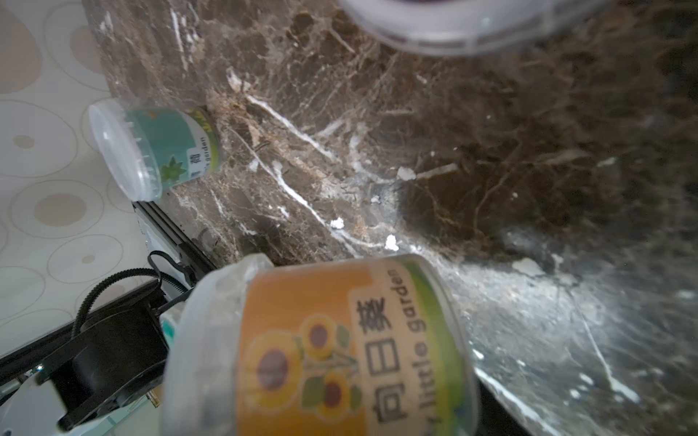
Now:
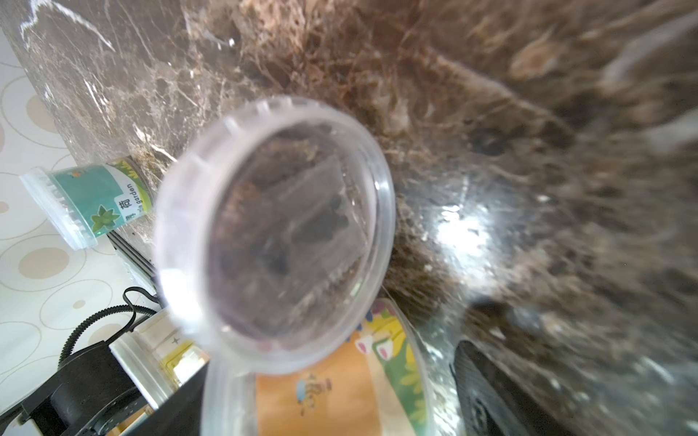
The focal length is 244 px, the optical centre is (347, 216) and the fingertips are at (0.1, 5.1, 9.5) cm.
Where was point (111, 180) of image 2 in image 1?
[186, 129]
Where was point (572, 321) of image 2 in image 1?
out of view
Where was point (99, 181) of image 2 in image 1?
[174, 127]
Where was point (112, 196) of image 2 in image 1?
[185, 147]
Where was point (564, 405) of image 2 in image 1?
out of view
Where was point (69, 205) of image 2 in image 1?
[144, 148]
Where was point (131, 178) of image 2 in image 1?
[205, 131]
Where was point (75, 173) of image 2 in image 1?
[150, 114]
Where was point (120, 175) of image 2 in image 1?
[195, 126]
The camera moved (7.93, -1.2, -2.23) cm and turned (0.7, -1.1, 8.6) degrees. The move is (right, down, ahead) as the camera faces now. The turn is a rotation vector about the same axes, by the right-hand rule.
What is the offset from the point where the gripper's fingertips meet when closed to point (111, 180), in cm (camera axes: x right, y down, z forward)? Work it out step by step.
Match in image 1: (186, 129)
Lens distortion: small
Corrected for the turn = (186, 129) rotated by (-0.7, 1.1, -8.6) degrees = (182, 158)
Disparity in x = 182 - 111 = 71 px
Pixels from centre = 182 - 347 = -165 px
Depth = (focal length * move right - pixels from centre * move ahead) / disparity = (244 * 7.93 - (-165) * (-2.23)) / 71 = (1934.92 - 367.95) / 71 = 1566.97 / 71 = 22.1 cm
Right of the camera ~ -21.4 cm
Down from the camera ~ -3.0 cm
From the fingertips = (right, down, depth) - fingertips = (-21.4, -3.0, 22.1) - (0.1, 5.1, 9.5) = (-21.5, -8.1, 12.6) cm
Would closing now pinch that exact spot? no
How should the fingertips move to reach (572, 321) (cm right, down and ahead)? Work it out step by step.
Match in image 1: out of view, so can't triangulate
Depth by eye ~ 7.7 cm
Right of the camera ~ 7.1 cm
Down from the camera ~ 3.1 cm
From the fingertips = (right, down, depth) - fingertips = (7.1, 3.1, 7.7) - (0.1, 5.1, 9.5) = (7.0, -2.0, -1.8) cm
Would closing now pinch that exact spot? no
